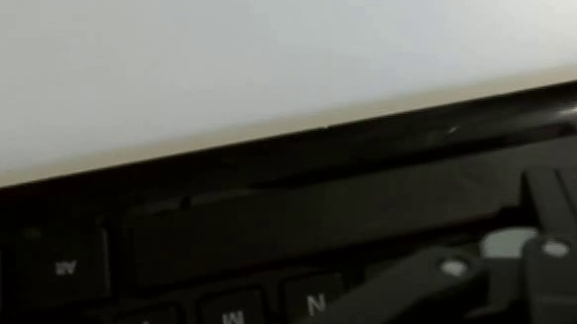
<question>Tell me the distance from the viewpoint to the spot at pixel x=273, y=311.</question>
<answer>about 6.8in</answer>
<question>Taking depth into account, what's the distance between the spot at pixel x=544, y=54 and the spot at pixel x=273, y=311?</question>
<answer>about 4.0in</answer>
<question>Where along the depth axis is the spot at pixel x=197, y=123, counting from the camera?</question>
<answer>about 7.9in</answer>
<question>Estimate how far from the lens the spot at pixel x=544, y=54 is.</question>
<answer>about 7.7in</answer>
